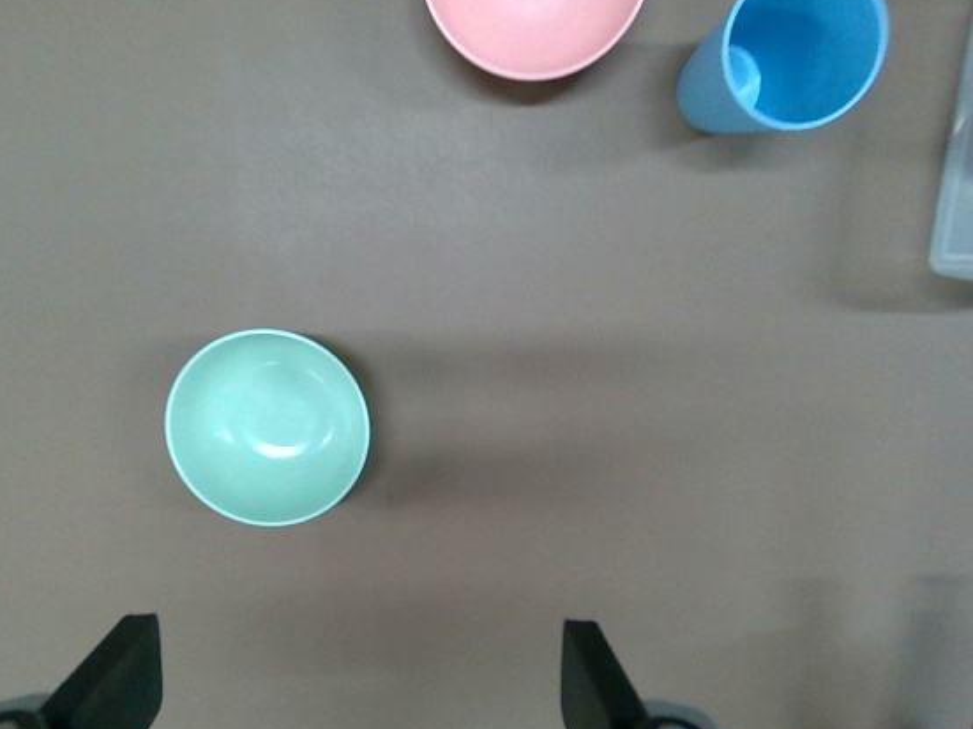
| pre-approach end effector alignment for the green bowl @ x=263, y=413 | 9 centimetres left and 0 centimetres up. |
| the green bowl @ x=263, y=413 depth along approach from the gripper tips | 33 centimetres. |
